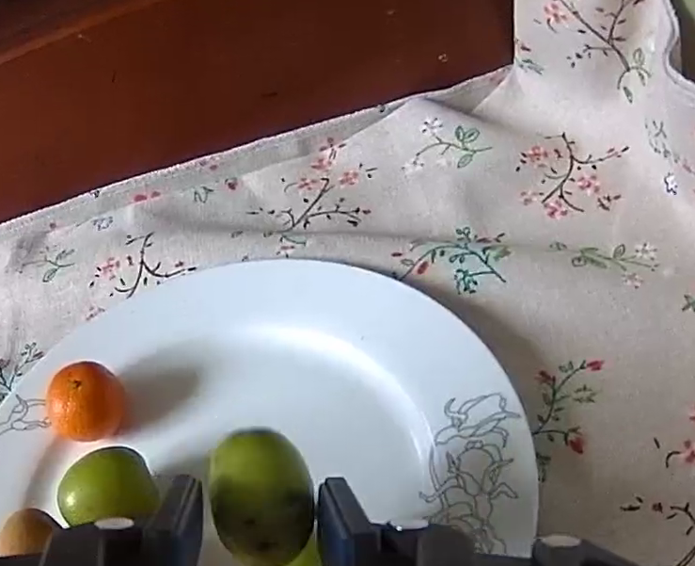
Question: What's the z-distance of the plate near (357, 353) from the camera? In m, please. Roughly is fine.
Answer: Roughly 0.25 m.

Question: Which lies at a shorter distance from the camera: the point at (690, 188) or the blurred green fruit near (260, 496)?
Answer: The blurred green fruit near (260, 496).

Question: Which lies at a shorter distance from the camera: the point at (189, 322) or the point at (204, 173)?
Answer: The point at (189, 322).

